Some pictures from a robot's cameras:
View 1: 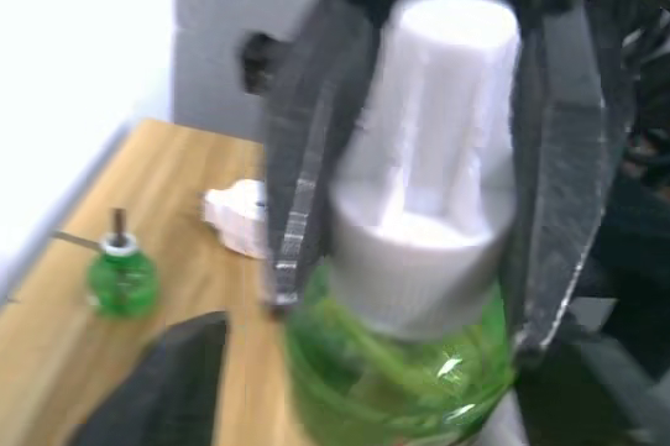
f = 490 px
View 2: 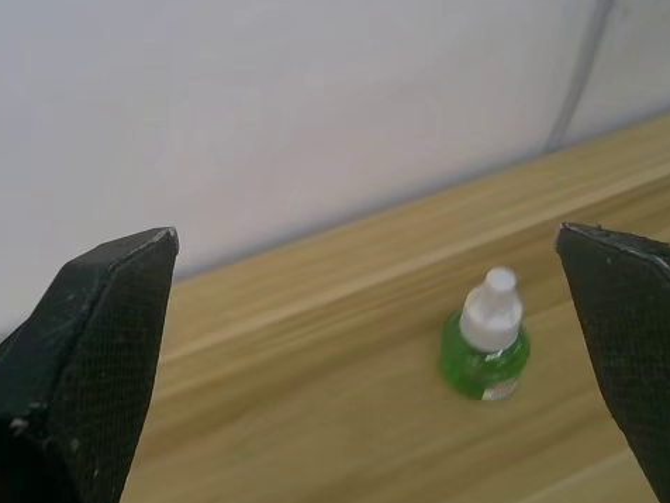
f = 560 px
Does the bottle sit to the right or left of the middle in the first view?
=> left
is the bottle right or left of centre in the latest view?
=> right
